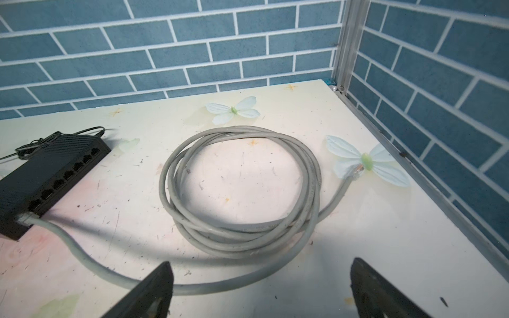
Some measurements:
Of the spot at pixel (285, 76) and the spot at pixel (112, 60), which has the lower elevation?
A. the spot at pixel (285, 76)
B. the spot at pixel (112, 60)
A
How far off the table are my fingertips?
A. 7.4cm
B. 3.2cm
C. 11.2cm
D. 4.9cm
A
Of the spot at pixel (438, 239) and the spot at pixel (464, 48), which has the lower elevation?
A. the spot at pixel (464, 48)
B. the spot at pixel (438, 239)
B
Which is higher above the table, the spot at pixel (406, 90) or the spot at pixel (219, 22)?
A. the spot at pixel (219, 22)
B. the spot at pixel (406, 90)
A
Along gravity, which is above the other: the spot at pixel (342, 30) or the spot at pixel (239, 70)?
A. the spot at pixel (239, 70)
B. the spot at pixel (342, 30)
B
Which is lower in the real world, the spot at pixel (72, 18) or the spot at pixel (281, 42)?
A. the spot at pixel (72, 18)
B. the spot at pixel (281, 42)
B
